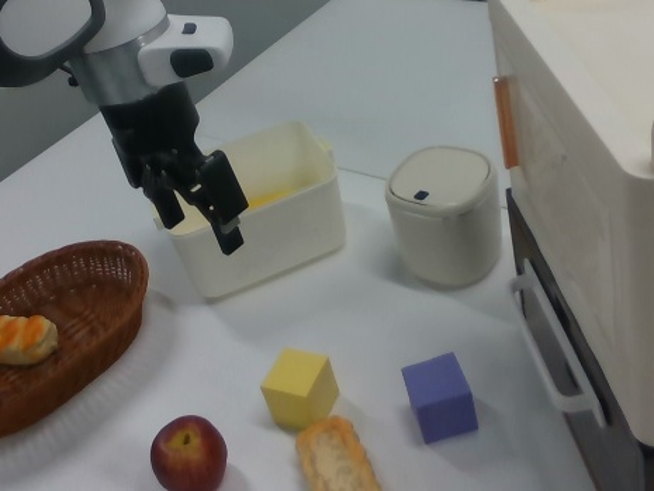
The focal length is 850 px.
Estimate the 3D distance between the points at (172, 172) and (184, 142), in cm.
3.4
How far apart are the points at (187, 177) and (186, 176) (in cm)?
0.2
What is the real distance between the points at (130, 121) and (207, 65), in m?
0.08
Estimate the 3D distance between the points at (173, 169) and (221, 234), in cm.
7.1
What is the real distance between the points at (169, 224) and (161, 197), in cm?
3.0
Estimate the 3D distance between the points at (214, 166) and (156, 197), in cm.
12.8
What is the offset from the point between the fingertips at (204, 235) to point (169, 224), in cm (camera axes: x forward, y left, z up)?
2.4, 3.7, 0.9
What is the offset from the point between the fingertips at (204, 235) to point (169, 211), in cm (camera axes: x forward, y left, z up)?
2.1, 3.7, 2.1
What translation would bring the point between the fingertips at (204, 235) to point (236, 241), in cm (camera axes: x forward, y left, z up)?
-4.3, -3.4, -0.1
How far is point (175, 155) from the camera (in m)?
0.72
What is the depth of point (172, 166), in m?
0.73
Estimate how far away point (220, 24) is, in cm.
69.8
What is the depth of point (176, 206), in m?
0.82
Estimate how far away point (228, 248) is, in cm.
75.8
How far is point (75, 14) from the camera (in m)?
0.60
